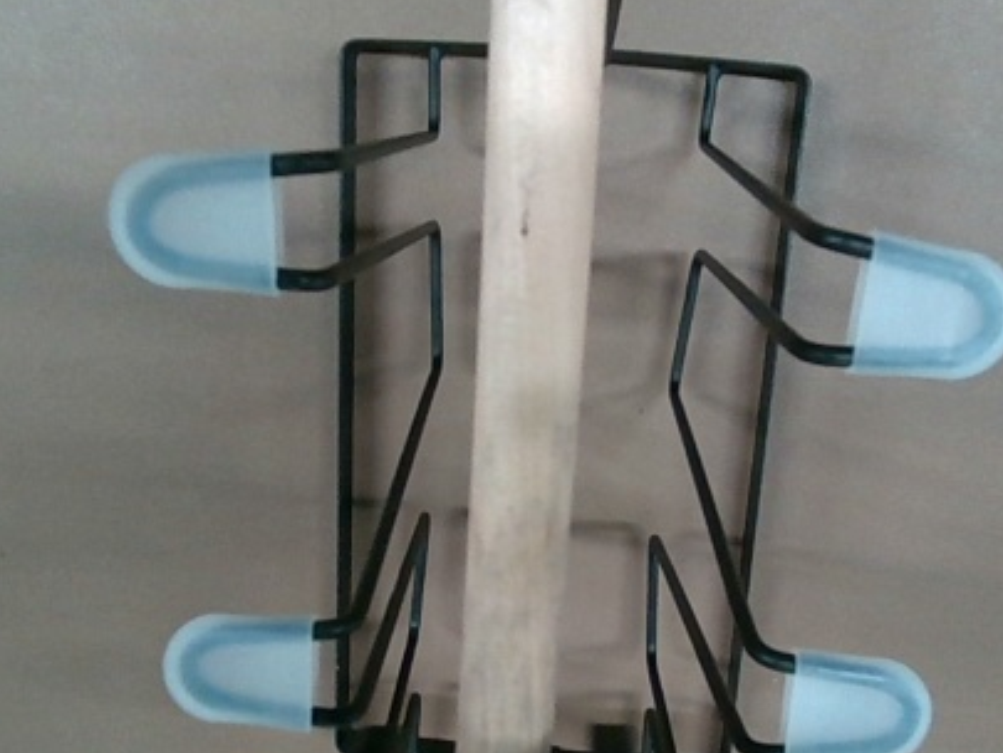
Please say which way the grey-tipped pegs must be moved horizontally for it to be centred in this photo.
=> Right.
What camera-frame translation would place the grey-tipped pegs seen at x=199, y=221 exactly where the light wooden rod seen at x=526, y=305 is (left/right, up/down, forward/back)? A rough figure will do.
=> Right by 5 cm / down by 1 cm / back by 2 cm.
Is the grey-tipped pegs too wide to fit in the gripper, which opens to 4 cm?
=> No.
